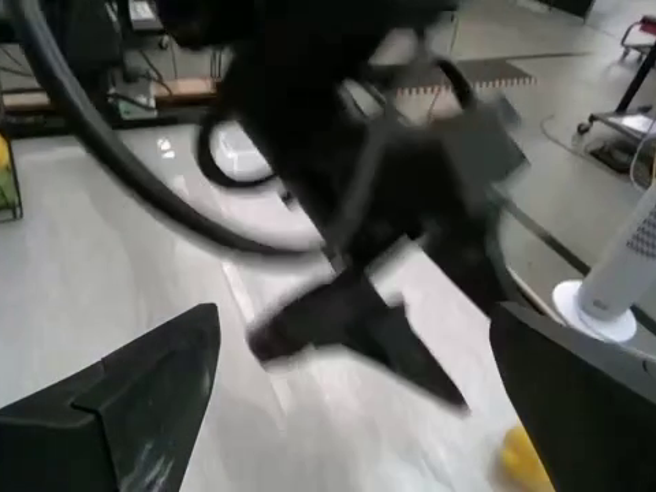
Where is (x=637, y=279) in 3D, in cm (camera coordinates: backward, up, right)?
(-150.0, -11.3, 103.3)

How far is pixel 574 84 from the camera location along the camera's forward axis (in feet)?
12.345

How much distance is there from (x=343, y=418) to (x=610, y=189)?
2.705 metres

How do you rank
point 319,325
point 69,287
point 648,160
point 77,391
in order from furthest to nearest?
point 648,160 → point 69,287 → point 319,325 → point 77,391

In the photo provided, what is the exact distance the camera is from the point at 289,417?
351 mm

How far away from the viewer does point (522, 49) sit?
14.055ft

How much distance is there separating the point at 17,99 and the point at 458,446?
725 millimetres

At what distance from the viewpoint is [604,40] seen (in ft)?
15.832

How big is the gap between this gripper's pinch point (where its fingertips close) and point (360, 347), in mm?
99

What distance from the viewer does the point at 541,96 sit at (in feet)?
11.373

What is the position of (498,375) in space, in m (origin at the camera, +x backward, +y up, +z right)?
(-0.406, -0.118, 0.154)

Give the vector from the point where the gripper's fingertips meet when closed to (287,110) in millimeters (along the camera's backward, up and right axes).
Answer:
(-105, 84, -27)

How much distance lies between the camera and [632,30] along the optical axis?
4.318 m

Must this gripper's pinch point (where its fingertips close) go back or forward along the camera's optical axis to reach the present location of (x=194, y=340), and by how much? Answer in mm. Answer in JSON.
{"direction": "back", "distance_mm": 19}

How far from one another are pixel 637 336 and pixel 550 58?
11.351ft

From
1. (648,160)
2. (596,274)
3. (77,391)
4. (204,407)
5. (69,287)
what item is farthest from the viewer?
(648,160)

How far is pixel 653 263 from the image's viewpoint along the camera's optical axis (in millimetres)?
1441

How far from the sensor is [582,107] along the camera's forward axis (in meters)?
3.385

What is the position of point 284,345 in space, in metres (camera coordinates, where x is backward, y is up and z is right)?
(-0.216, -0.048, -0.021)

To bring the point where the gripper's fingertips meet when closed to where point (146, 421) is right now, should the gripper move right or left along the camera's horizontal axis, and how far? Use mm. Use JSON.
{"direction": "left", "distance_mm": 37}

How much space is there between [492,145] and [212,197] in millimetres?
418

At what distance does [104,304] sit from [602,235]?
232.5 cm

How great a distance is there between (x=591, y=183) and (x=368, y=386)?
2.634m

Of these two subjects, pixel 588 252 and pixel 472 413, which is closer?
pixel 472 413

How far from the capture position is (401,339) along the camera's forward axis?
0.711 feet

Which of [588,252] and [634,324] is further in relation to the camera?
[588,252]

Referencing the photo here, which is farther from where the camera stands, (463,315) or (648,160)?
(648,160)
